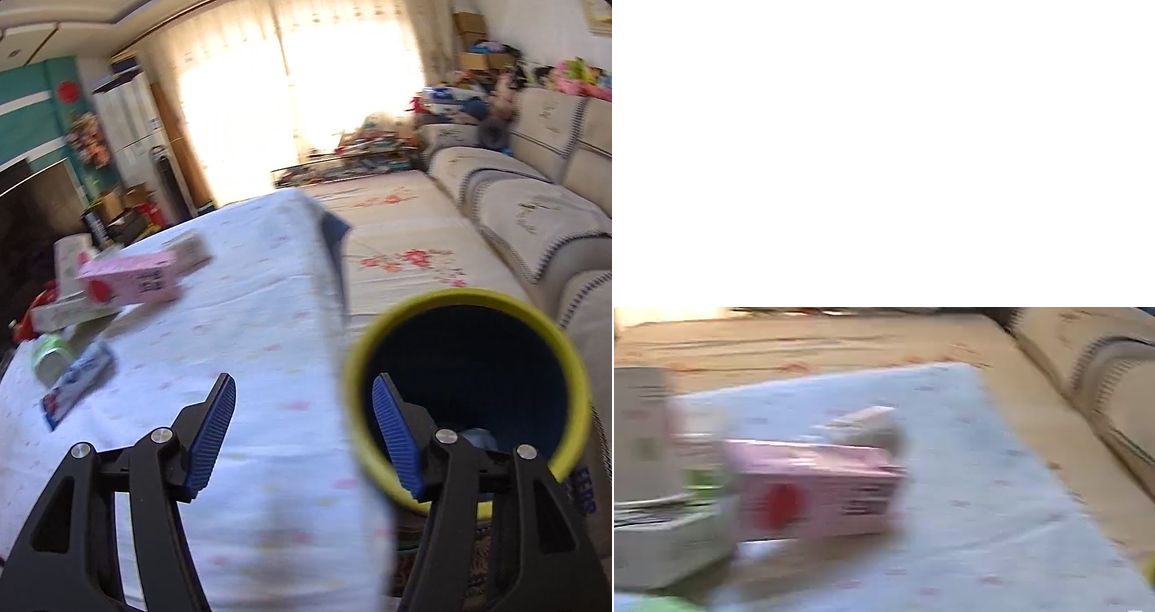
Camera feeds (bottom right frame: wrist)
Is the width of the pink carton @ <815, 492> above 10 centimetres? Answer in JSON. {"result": false}
